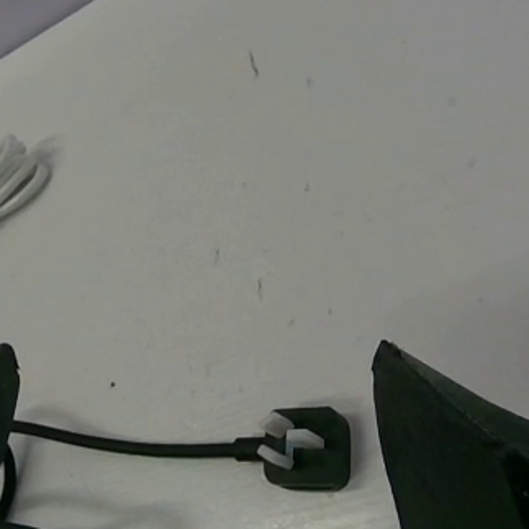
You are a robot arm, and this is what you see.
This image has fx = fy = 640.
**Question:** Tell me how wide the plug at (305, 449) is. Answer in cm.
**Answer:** Roughly 4.0 centimeters.

